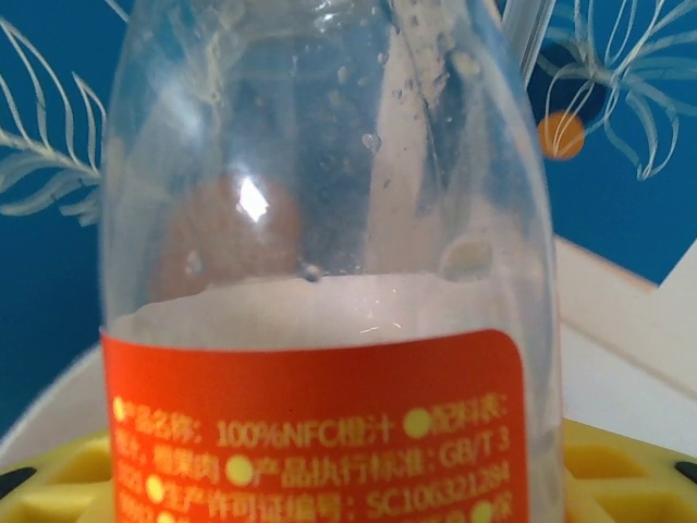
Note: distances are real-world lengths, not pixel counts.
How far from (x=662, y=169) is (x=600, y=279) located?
6.56 inches

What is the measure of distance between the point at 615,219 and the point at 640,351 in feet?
0.647

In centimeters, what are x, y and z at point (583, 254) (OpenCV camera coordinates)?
(32.2, -0.9, 58.6)

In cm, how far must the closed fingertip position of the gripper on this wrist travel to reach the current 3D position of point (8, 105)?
21.1

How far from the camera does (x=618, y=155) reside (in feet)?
1.651

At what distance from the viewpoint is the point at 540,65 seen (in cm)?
51.7

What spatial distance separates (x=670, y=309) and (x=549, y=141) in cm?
26.4

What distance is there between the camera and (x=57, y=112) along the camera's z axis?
206 mm

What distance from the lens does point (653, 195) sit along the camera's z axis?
1.626 ft

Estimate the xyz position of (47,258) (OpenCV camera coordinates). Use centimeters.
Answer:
(-16.3, -0.1, 22.9)

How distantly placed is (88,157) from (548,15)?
1.648 feet

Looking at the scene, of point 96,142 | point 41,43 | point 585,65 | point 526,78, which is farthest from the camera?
point 526,78

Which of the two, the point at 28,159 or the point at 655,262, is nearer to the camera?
the point at 28,159

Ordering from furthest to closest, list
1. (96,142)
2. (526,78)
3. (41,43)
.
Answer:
(526,78), (96,142), (41,43)

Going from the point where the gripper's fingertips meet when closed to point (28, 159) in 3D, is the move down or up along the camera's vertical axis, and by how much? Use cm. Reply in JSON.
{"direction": "up", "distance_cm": 8.4}

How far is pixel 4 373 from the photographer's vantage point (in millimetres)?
241

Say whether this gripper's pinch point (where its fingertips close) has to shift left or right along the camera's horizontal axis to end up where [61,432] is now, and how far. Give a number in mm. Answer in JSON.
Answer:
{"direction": "left", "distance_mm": 127}

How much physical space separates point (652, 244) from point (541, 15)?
0.303m

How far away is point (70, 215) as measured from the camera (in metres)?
0.229

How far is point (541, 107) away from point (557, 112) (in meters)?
0.020

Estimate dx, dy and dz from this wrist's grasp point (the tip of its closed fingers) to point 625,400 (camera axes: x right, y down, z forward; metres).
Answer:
(0.361, 0.148, 0.463)

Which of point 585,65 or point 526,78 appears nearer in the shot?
point 585,65

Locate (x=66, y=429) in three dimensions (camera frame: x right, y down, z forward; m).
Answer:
(-0.125, 0.075, 0.188)

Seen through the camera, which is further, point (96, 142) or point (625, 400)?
point (625, 400)

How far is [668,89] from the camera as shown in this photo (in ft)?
1.453

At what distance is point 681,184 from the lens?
0.472 meters

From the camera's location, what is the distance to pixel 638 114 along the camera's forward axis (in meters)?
0.471
